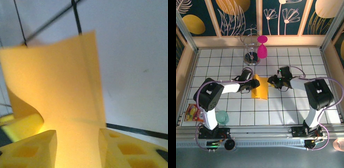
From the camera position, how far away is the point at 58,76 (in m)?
0.144

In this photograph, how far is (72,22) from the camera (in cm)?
11.3

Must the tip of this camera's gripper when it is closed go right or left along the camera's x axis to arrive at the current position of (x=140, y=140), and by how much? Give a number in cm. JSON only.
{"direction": "right", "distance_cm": 3.4}

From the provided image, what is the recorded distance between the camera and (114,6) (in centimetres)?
8.7

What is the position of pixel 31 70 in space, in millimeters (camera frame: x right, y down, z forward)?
(-68, -17, 176)

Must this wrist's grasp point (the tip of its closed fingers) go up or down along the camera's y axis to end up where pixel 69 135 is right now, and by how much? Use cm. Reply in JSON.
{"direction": "down", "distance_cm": 2.4}

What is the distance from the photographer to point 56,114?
16.4 centimetres

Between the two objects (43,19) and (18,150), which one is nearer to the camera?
(18,150)

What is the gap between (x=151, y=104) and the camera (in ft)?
0.284

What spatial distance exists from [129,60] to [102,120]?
55mm

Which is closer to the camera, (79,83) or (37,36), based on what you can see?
(79,83)

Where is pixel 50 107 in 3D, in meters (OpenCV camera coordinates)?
(-0.041, 0.029, 0.169)

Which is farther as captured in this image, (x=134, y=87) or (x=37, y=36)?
(x=37, y=36)

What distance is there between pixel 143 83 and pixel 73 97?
69 millimetres

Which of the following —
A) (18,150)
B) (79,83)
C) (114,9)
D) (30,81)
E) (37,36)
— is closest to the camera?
(18,150)

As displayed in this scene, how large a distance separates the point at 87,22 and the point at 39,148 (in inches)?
3.53

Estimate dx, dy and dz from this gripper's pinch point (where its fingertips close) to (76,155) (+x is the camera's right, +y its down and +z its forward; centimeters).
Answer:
(-0.4, 4.7, 6.5)

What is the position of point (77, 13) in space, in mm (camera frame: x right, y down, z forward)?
(-5, -54, 107)

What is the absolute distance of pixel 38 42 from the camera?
0.157 meters

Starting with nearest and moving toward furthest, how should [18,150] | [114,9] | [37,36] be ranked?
[18,150]
[114,9]
[37,36]

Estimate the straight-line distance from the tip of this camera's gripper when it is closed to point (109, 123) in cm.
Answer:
3.3

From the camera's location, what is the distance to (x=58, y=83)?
14.7 centimetres

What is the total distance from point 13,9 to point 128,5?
0.545 ft

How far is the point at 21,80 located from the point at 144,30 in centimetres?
16.2

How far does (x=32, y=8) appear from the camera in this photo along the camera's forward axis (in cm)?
14.8

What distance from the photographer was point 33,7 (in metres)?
0.146

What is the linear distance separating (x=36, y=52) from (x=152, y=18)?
0.421ft
